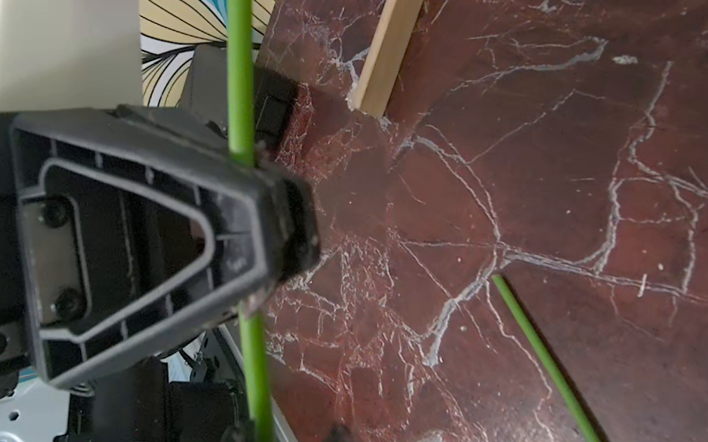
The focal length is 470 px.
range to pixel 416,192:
33.1cm
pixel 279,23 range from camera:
53.3cm
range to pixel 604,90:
24.9cm
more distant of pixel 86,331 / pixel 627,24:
pixel 627,24
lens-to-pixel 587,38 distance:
25.9cm
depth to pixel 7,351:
11.7cm
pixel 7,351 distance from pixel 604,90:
26.8cm
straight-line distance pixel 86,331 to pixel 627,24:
26.5cm
